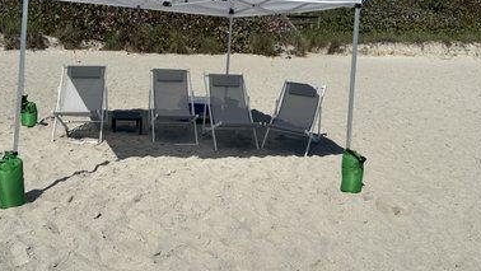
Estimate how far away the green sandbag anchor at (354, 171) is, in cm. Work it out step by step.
Endpoints: (354, 150), (350, 193)
Real span: about 36.1 cm
Apparent span = sqrt((354 - 350)^2 + (193 - 150)^2) = 43 px
Focal length: about 520 px
Distance = focal length * real span / apparent span = 520 * 36.1 / 43 = 436.6 cm
